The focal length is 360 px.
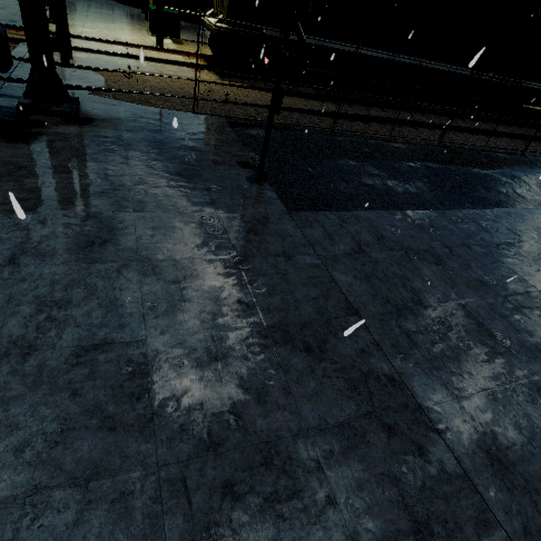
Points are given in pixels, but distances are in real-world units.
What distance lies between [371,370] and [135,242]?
10.8 ft

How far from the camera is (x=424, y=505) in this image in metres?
2.76

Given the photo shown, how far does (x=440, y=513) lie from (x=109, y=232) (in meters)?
4.64

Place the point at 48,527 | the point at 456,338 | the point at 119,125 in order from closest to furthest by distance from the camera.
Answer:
the point at 48,527, the point at 456,338, the point at 119,125

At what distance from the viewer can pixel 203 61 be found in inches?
597

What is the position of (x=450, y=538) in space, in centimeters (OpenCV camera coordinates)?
(134, 200, 261)

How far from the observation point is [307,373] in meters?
3.54

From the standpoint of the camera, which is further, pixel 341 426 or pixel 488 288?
pixel 488 288

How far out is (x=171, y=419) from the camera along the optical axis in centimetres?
288

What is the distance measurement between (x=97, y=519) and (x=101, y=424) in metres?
0.67

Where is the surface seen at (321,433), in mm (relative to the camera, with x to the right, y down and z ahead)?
(439, 1424, 3060)

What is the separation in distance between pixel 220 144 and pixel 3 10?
1636 cm

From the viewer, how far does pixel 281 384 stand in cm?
337

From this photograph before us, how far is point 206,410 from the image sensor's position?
118 inches

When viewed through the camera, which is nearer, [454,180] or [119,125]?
[119,125]

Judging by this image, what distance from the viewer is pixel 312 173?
8505mm

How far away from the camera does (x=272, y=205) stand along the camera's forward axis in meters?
6.22

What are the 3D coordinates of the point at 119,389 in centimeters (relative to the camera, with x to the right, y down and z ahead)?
(-130, 102, 299)

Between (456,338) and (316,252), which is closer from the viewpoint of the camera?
(456,338)

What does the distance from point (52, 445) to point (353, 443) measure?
2391mm

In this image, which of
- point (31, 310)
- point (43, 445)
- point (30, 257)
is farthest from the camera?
point (30, 257)

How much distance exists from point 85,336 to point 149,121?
6.38 m

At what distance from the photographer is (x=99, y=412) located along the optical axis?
2.80 metres
